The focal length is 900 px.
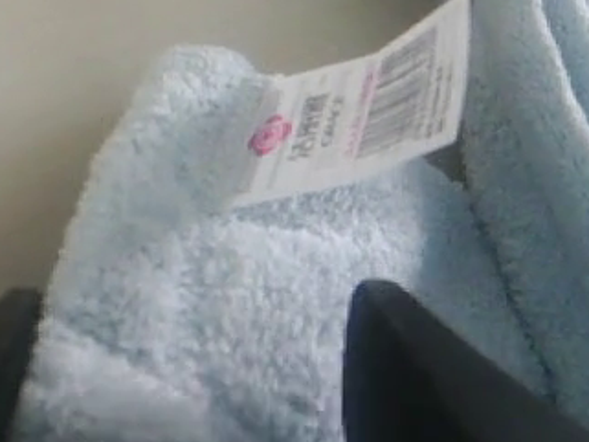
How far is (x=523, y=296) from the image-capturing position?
0.213 metres

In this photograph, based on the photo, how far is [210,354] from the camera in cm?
11.8

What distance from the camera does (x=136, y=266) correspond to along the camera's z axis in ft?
0.397

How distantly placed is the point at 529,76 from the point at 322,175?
82 millimetres

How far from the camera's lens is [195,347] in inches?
4.61

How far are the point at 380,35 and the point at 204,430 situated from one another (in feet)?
0.511

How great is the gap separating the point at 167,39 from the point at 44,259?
6.0cm

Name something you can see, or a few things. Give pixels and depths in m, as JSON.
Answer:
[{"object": "tag", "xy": [360, 107], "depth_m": 0.146}]

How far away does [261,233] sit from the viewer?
14.1cm

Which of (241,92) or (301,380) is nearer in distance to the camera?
(301,380)

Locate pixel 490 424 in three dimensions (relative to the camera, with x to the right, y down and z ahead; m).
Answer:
(0.017, 0.018, 0.085)

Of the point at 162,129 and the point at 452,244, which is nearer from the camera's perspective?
the point at 162,129

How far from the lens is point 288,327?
13.0cm

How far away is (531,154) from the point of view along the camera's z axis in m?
0.205

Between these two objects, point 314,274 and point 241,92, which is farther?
point 241,92

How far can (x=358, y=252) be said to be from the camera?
0.157 metres

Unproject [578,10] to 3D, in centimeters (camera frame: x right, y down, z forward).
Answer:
(8.4, -6.3, 27.5)

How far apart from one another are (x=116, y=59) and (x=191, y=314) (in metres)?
0.077
